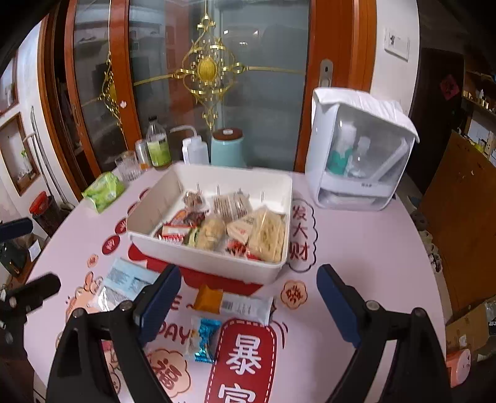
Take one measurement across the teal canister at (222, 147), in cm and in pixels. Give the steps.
Real span ≈ 9.1 cm
Edge pixels: (210, 147), (242, 147)
Apparent span = 242 - 210 = 32 px
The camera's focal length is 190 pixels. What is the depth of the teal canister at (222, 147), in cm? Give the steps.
Distance = focal length · real span / apparent span = 190 · 9.1 / 32 = 54.0 cm
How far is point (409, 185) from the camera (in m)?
1.940
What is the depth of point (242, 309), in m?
0.278
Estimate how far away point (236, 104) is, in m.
0.521
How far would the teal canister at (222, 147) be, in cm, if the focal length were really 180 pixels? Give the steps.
Distance = focal length · real span / apparent span = 180 · 9.1 / 32 = 51.2 cm
